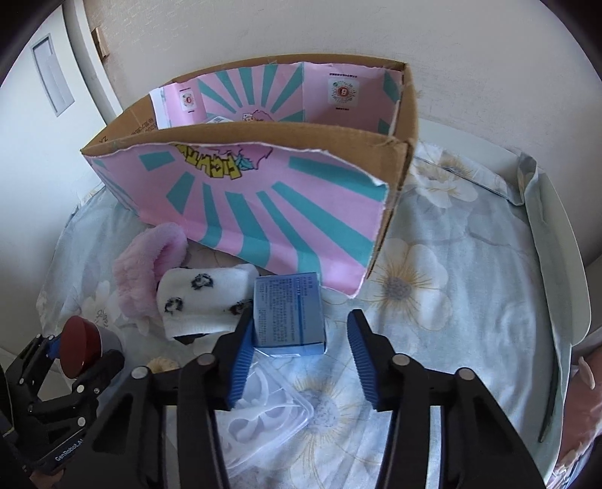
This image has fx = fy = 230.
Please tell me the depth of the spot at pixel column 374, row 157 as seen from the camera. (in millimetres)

69

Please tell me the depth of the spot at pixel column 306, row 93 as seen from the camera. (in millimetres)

197

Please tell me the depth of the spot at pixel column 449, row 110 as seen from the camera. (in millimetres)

170

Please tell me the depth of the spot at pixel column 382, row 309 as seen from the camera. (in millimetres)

138

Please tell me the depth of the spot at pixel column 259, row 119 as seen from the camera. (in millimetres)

249

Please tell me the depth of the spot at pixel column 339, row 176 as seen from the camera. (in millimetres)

80

